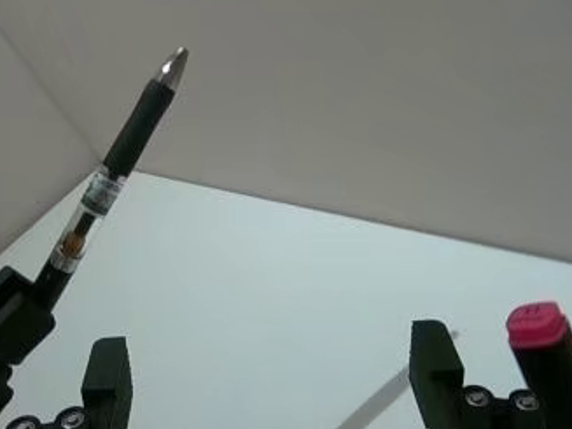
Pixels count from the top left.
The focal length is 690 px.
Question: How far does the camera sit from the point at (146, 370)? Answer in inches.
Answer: approximately 21.9 in

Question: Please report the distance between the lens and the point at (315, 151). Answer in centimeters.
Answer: approximately 52.3 cm

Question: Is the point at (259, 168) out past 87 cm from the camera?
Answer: no

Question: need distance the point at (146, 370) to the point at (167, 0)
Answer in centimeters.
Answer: approximately 29.0 cm

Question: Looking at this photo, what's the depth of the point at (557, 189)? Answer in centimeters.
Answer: approximately 37.8 cm

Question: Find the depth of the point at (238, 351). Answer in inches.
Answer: approximately 20.1 in

